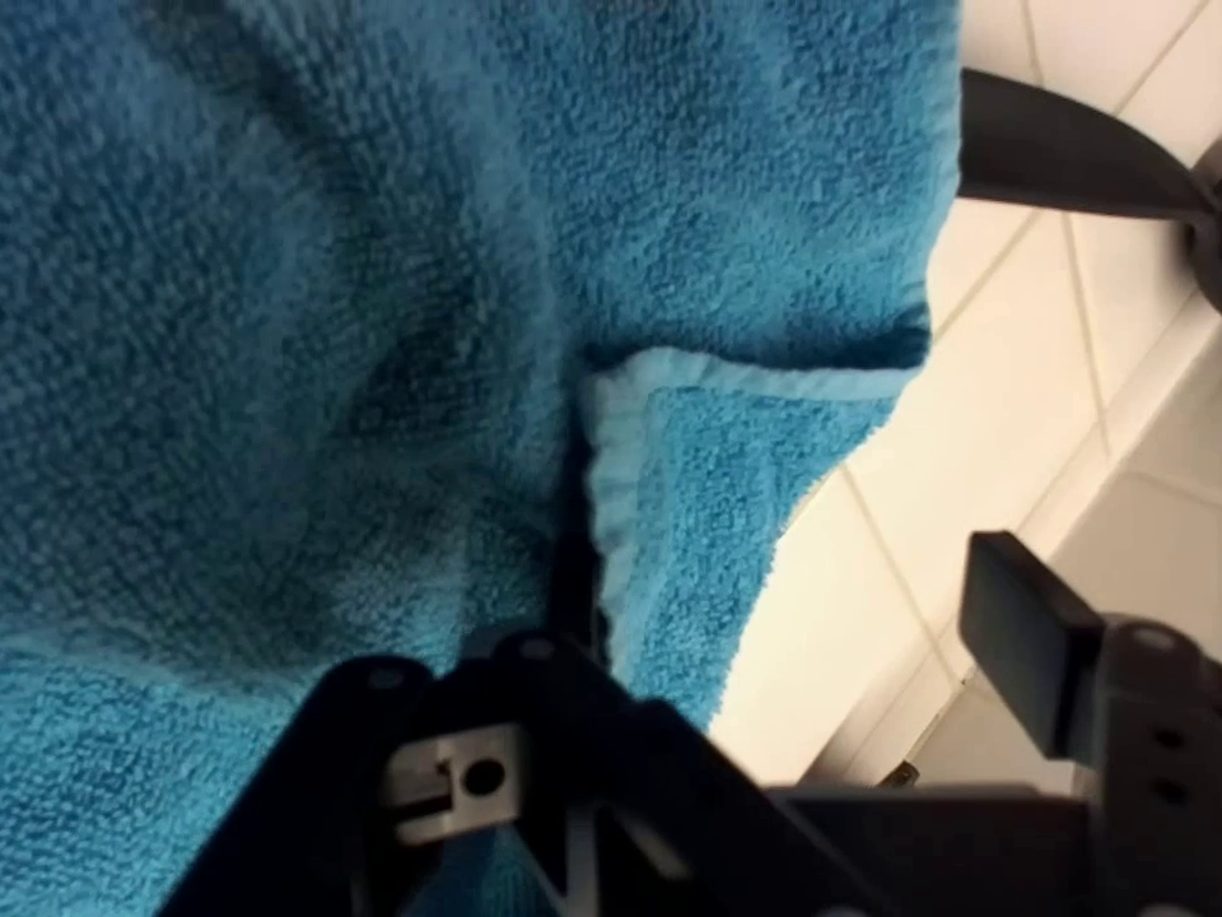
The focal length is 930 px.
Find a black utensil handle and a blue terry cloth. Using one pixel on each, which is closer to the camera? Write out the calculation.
Black utensil handle: pixel (1050, 154), depth ≈ 21.4 cm
Blue terry cloth: pixel (242, 256), depth ≈ 11.7 cm
Comparison: 11.7 < 21.4
Closer: blue terry cloth
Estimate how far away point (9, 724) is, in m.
0.14
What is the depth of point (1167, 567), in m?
0.34
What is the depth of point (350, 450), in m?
0.14
